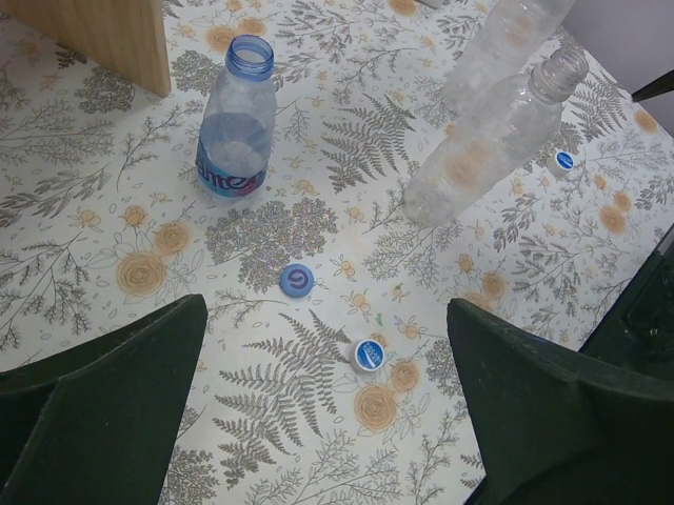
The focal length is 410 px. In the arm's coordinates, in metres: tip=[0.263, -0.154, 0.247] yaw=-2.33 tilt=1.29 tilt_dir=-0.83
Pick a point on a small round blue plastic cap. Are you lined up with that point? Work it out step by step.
Small round blue plastic cap: at (296, 278)
Spot straight below the gripper: (255, 378)
Offset right in the image ≈ 0.029 m
Offset up in the image ≈ 0.091 m
Image right, in the arm's axes = (cos(yaw), sin(yaw)) = (cos(-2.33), sin(-2.33)) = (-0.688, -0.725)
Image up, in the arm's axes = (-sin(yaw), cos(yaw)) = (0.725, -0.688)
Move = offset right × image right + offset up × image up = 0.029 × (-0.688, -0.725) + 0.091 × (0.725, -0.688) = (0.046, -0.084) m
Target = tip + move = (0.263, -0.154) + (0.046, -0.084) = (0.309, -0.238) m
Length of the move = √(0.046² + (-0.084)²) = 0.096 m
Lined up (within 0.02 m)? 0.096 ≥ 0.02, so no
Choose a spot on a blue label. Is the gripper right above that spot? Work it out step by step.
Blue label: at (221, 183)
Spot straight below the gripper: (255, 378)
Offset right in the image ≈ -0.047 m
Offset up in the image ≈ 0.153 m
Image right, in the arm's axes = (cos(yaw), sin(yaw)) = (cos(-2.33), sin(-2.33)) = (-0.688, -0.725)
Image up, in the arm's axes = (-sin(yaw), cos(yaw)) = (0.725, -0.688)
Move = offset right × image right + offset up × image up = -0.047 × (-0.688, -0.725) + 0.153 × (0.725, -0.688) = (0.143, -0.071) m
Target = tip + move = (0.263, -0.154) + (0.143, -0.071) = (0.406, -0.225) m
Length of the move = √(0.143² + (-0.071)²) = 0.160 m
Lined up (within 0.02 m)? 0.160 ≥ 0.02, so no
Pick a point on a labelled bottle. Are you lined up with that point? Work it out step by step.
Labelled bottle: at (239, 115)
Spot straight below the gripper: (255, 378)
Offset right in the image ≈ -0.039 m
Offset up in the image ≈ 0.167 m
Image right, in the arm's axes = (cos(yaw), sin(yaw)) = (cos(-2.33), sin(-2.33)) = (-0.688, -0.725)
Image up, in the arm's axes = (-sin(yaw), cos(yaw)) = (0.725, -0.688)
Move = offset right × image right + offset up × image up = -0.039 × (-0.688, -0.725) + 0.167 × (0.725, -0.688) = (0.148, -0.087) m
Target = tip + move = (0.263, -0.154) + (0.148, -0.087) = (0.411, -0.241) m
Length of the move = √(0.148² + (-0.087)²) = 0.172 m
Lined up (within 0.02 m)? 0.172 ≥ 0.02, so no
